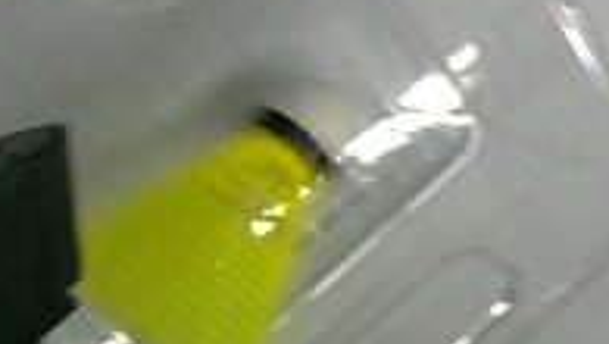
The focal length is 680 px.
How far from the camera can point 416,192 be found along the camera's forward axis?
0.212 m

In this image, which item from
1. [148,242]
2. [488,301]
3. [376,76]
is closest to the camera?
[148,242]

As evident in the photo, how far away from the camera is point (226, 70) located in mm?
188

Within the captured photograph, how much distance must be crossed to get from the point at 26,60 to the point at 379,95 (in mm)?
97

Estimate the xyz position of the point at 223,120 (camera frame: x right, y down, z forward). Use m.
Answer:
(-0.022, -0.015, 0.190)

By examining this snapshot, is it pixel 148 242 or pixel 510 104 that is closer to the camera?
pixel 148 242

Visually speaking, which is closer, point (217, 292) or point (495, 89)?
point (217, 292)

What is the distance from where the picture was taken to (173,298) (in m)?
0.175

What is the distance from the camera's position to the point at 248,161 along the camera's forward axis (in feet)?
0.602

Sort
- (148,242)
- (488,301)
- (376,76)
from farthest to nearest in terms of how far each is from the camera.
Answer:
1. (488,301)
2. (376,76)
3. (148,242)

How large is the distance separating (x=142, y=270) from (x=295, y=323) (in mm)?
57

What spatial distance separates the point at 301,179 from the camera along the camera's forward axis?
0.185 m

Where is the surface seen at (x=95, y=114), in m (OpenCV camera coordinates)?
(-0.055, -0.015, 0.181)

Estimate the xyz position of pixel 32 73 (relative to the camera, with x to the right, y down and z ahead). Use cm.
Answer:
(-6.9, -2.5, 17.5)

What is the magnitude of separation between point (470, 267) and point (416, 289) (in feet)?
0.064

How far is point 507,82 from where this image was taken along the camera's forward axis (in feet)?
0.697

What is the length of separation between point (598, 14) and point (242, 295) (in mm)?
145

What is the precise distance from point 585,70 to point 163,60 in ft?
0.446

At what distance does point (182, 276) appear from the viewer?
17.6 centimetres

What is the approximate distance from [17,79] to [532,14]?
15.2 centimetres

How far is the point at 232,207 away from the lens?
0.179m

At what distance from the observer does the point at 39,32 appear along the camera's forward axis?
173mm

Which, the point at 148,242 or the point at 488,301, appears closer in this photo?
the point at 148,242
